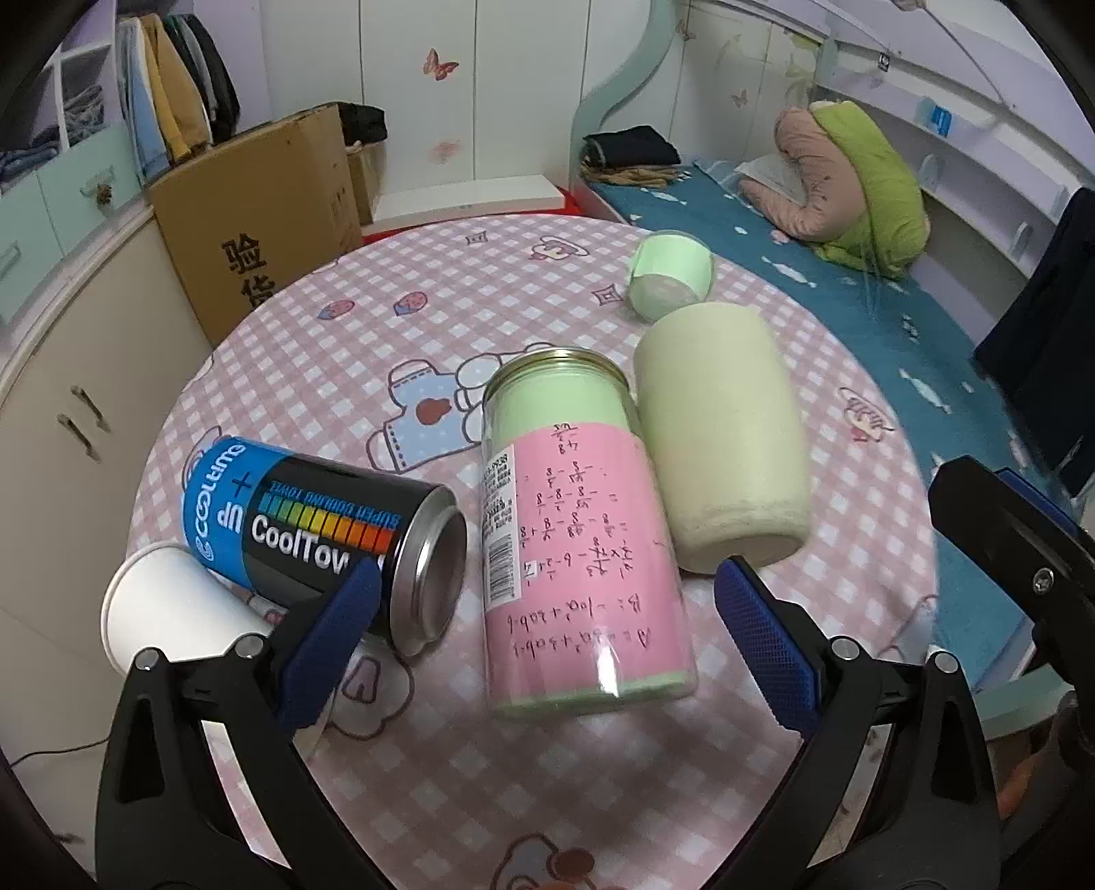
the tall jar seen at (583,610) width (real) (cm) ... 6
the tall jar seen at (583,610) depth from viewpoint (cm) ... 11
